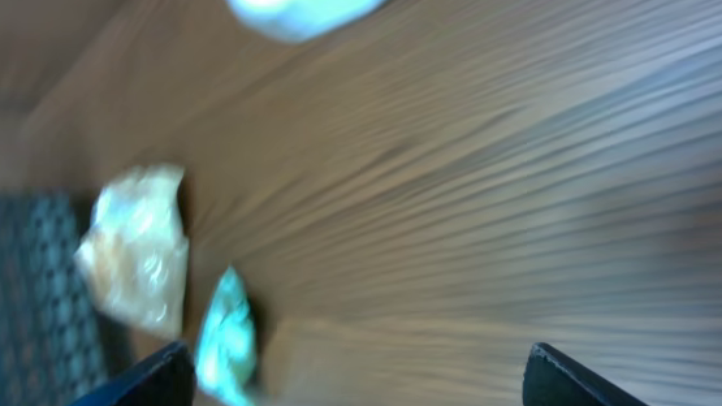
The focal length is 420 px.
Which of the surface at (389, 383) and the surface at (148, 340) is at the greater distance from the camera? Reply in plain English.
Comparing the surface at (389, 383) with the surface at (148, 340), the object at greater depth is the surface at (148, 340).
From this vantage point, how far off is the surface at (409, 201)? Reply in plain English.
The z-distance from the camera to the surface at (409, 201) is 0.287 meters.
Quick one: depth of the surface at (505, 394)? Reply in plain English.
From where the picture was taken, the surface at (505, 394) is about 0.260 meters away.
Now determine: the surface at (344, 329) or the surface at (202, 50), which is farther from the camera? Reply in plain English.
In this photo, of the surface at (344, 329) and the surface at (202, 50), the more distant one is the surface at (202, 50).
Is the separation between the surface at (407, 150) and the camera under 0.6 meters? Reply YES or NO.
YES.
